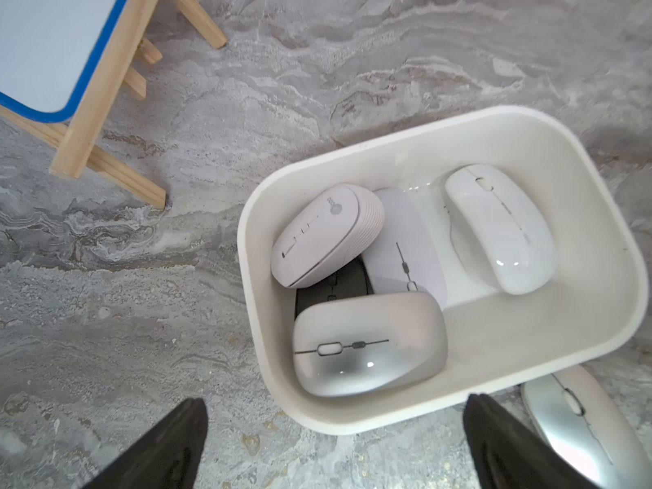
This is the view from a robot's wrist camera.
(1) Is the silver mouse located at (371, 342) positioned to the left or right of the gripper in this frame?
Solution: right
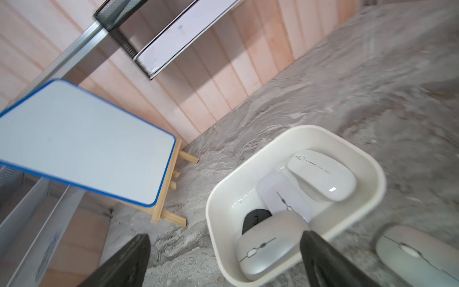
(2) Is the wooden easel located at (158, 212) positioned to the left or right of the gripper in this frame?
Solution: left
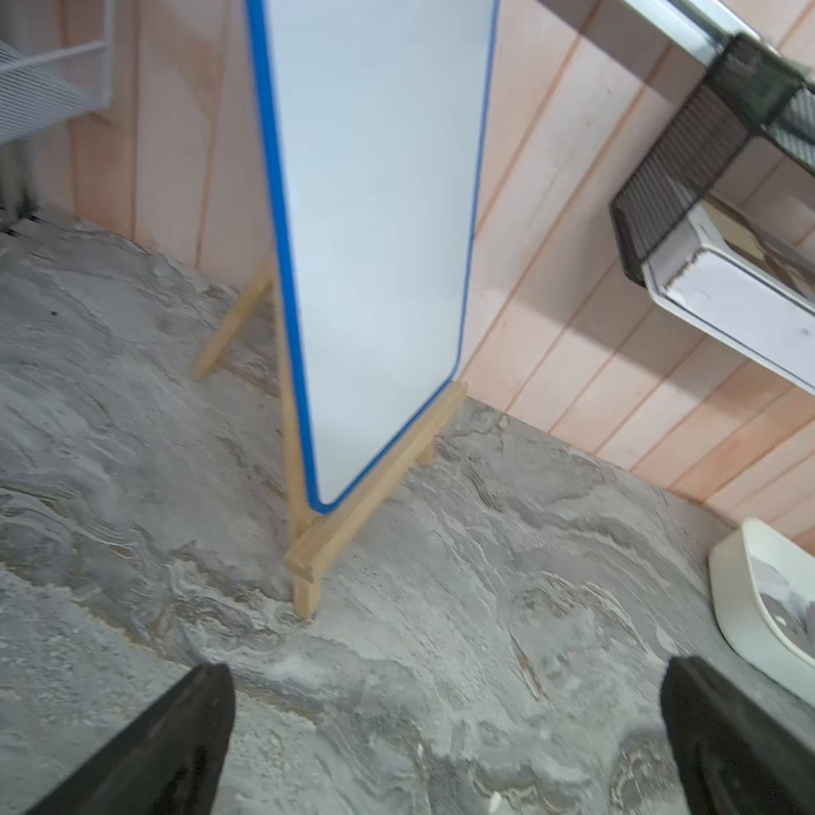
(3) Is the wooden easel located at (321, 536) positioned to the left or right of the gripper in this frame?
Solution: left
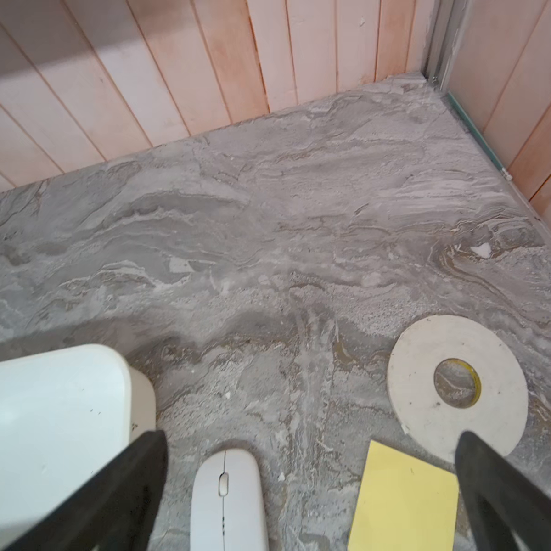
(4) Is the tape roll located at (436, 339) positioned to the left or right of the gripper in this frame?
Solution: right
